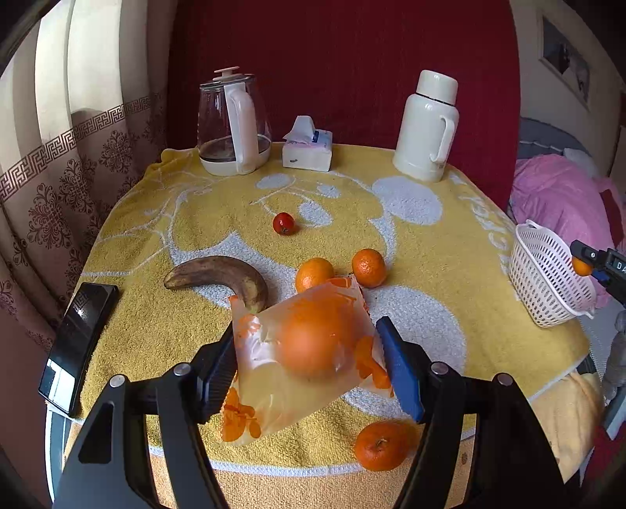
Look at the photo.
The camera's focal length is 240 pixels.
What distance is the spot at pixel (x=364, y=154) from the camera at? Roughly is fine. 52 cm.
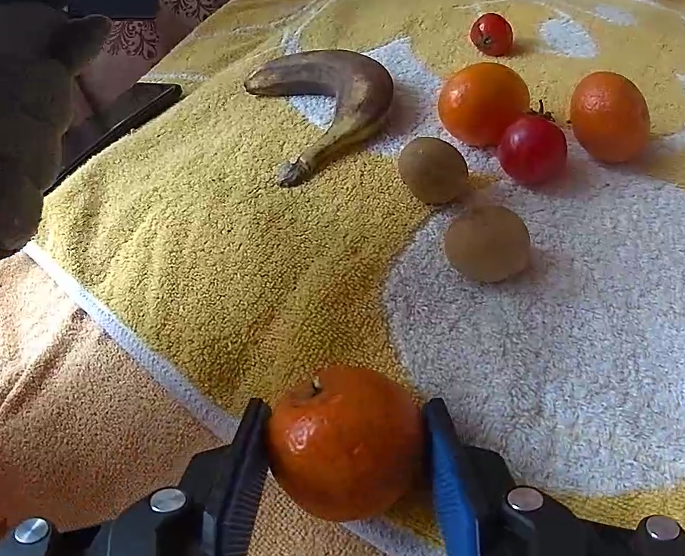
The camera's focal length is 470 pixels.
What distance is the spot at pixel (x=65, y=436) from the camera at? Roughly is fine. 15 cm.
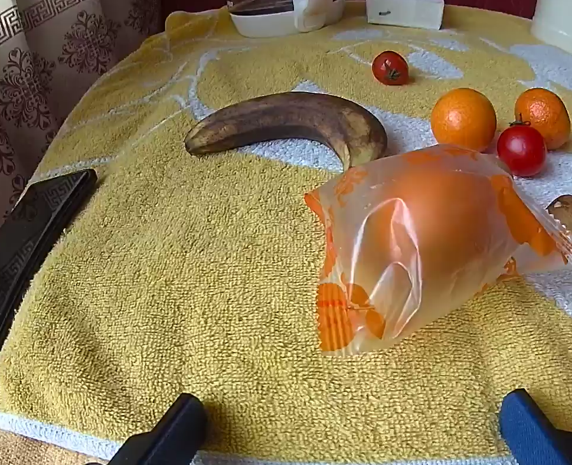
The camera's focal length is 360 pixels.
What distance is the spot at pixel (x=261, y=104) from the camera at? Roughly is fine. 21 cm.
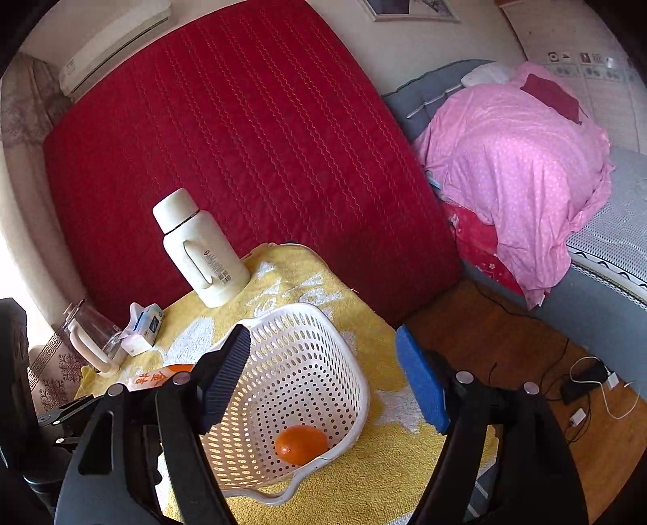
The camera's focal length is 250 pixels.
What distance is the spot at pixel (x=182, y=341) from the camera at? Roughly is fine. 42 cm.
